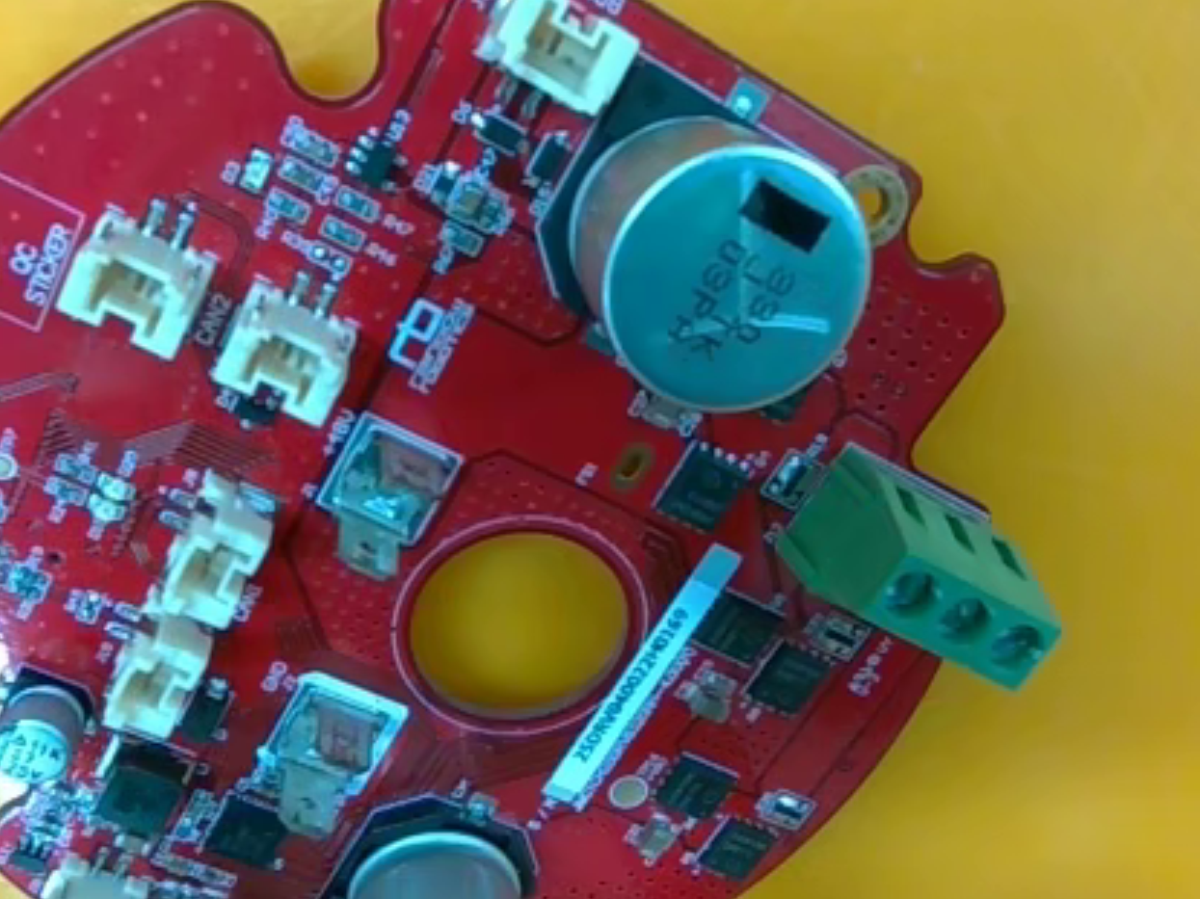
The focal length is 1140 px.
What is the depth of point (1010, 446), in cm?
9.5
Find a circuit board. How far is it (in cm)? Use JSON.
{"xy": [432, 513], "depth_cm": 8.8}
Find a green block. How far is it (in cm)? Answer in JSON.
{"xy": [923, 570], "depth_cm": 7.9}
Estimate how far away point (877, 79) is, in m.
0.085
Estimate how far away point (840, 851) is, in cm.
11.1
